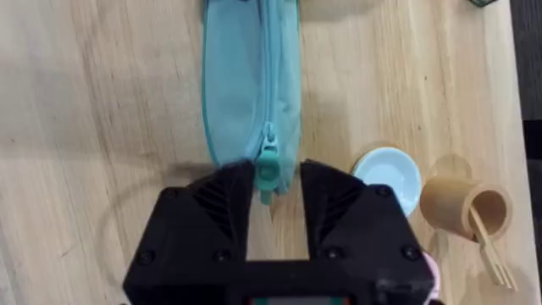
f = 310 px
### What depth would a depth sensor at the camera report for the fork near column 489, row 252?
26.4 centimetres

### the depth at the surface at column 226, row 146?
23.5 centimetres

### How far is the surface at column 51, row 119 from me, looking through this camera?
25.9 centimetres

### What is the distance between the camera and the surface at column 499, row 246?
36.4 centimetres

### What's the z-distance of the surface at column 174, row 128 from the camera?
28.0 centimetres

